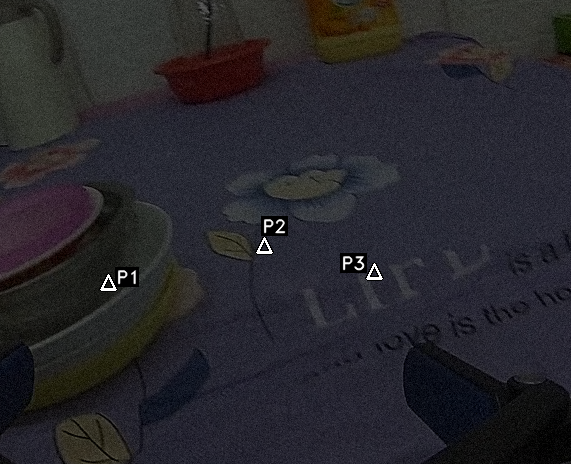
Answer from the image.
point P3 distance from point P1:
6 inches
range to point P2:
15 inches
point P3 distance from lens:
12 inches
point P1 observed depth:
11 inches
